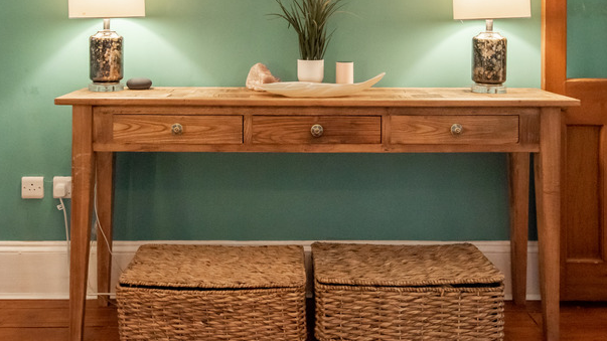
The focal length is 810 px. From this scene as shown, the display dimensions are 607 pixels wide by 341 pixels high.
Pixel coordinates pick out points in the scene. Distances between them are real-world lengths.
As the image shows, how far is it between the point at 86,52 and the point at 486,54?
142 centimetres

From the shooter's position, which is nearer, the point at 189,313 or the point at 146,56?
the point at 189,313

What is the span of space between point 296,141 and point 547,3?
1100 millimetres

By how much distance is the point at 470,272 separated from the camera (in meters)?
2.54

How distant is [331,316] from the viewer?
2.52 meters

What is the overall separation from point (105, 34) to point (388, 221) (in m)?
1.22

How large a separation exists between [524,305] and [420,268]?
0.62 metres

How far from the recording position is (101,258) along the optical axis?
2.96 metres

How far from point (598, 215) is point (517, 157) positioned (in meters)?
0.40

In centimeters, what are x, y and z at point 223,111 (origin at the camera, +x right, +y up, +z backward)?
(-24, 18, -249)

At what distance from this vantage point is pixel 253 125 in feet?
8.19

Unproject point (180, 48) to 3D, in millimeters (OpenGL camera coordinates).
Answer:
(-446, 443, -2942)

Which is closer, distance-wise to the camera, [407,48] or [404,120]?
[404,120]

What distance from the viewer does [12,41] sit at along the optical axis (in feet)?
9.62

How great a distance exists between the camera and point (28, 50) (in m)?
2.94

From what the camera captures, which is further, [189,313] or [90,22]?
[90,22]

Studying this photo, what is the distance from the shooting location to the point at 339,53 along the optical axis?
295 centimetres

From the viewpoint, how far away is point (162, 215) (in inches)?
119

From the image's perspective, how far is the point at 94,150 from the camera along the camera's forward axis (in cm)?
251

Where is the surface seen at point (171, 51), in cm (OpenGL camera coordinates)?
(-48, 43, -294)

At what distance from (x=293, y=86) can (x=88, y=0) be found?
2.45 ft
